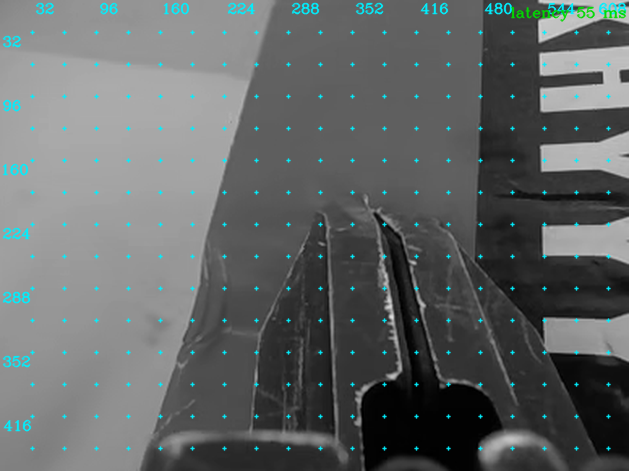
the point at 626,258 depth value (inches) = 3.8
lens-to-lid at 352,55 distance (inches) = 5.2
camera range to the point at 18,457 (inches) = 7.5
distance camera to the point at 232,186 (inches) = 4.9
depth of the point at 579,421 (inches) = 2.3
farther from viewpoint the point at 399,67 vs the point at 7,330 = point at 7,330
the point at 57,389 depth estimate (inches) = 7.8
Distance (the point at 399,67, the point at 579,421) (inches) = 3.3
